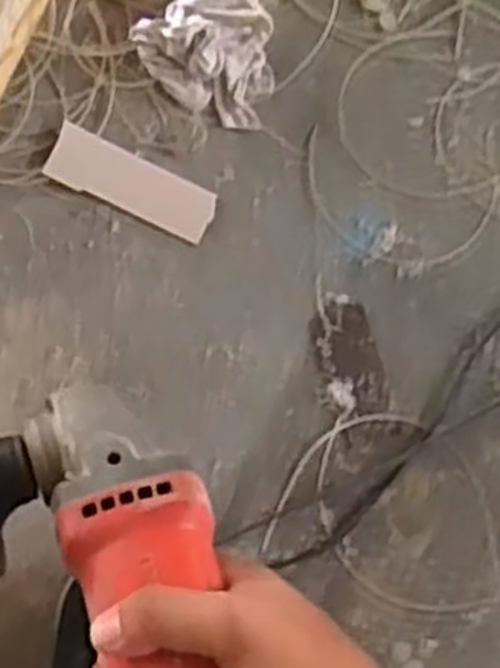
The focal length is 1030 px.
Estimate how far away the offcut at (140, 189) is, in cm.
135.4
